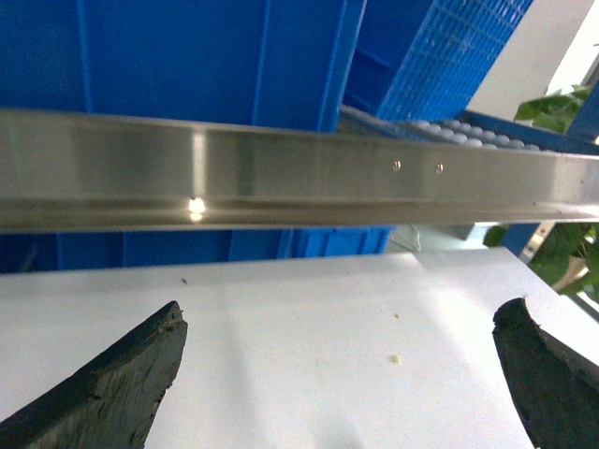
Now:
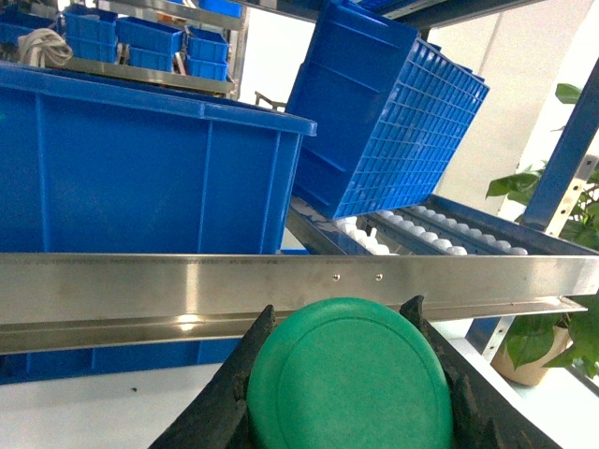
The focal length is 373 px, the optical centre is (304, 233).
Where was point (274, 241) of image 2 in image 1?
[332, 126]
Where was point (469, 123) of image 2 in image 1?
[515, 26]
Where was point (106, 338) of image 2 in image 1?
[161, 219]
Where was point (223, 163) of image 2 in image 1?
[285, 20]
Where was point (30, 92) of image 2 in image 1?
out of view
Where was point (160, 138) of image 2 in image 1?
out of view
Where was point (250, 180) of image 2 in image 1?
[312, 45]
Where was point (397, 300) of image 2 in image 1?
[454, 196]
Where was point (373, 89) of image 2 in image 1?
out of view
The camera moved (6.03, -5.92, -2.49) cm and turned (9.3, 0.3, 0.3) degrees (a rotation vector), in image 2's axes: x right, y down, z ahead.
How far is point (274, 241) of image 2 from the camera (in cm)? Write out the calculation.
In image 1: (332, 126)
Lens distortion: small
Without the rotation = (332, 126) rotated by (-9.3, -0.3, -0.3) degrees = (329, 189)
Parallax in x = 329 - 274 = 55 px
Pixels from centre = 329 - 304 = 25 px
Depth = (focal length * move right - pixels from centre * move ahead) / parallax = (373 * 6.03 - 25 * (-2.49)) / 55 = (2249.19 - (-62.25)) / 55 = 2311.44 / 55 = 42.0 cm
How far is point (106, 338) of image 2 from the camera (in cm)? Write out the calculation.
In image 1: (161, 219)
Lens distortion: small
Without the rotation = (161, 219) rotated by (-9.3, -0.3, -0.3) degrees = (158, 281)
Parallax in y = 281 - 338 = -57 px
Pixels from centre = 281 - 233 = 48 px
Depth = (focal length * move down - pixels from centre * move ahead) / parallax = (373 * (-5.92) - 48 * (-2.49)) / (-57) = (-2208.16 - (-119.52)) / (-57) = -2088.64 / (-57) = 36.6 cm
